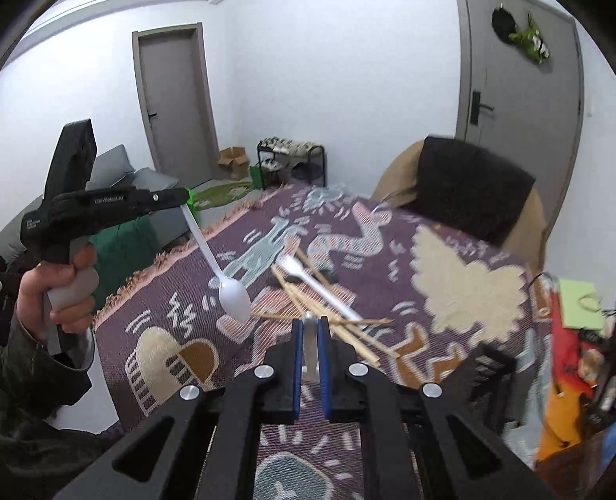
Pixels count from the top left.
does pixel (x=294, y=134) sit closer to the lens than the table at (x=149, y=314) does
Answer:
Nope.
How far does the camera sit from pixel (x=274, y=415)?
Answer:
That's 6.3 cm.
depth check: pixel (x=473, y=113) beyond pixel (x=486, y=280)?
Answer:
Yep.
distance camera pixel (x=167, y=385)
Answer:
That's 23.3 cm.
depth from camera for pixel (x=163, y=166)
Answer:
Approximately 213.7 cm.
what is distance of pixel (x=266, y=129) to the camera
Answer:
Its depth is about 213.9 cm.
